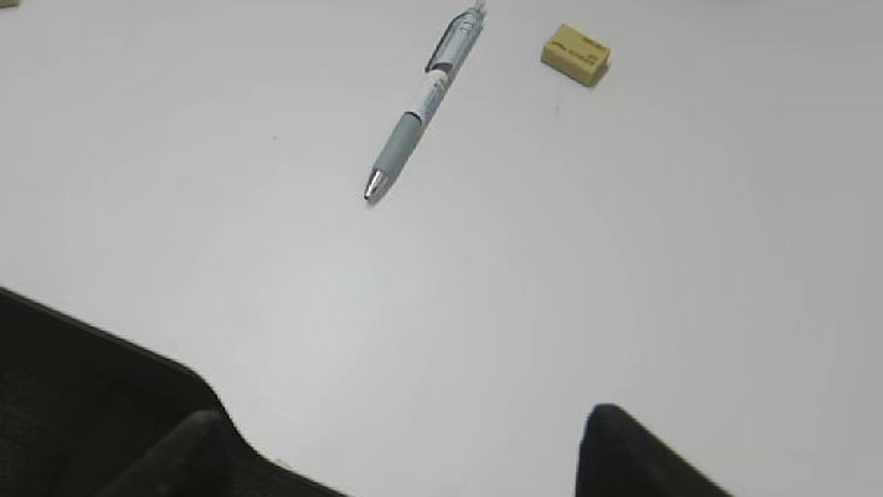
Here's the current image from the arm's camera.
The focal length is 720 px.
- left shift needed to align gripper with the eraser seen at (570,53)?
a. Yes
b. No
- b.
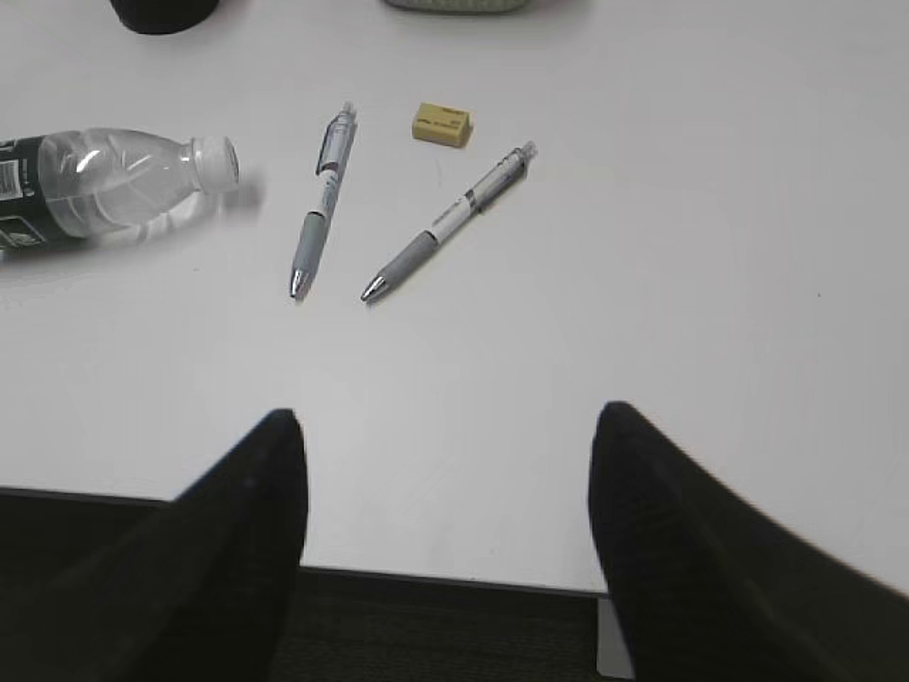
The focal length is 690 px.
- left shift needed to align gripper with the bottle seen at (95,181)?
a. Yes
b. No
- a.
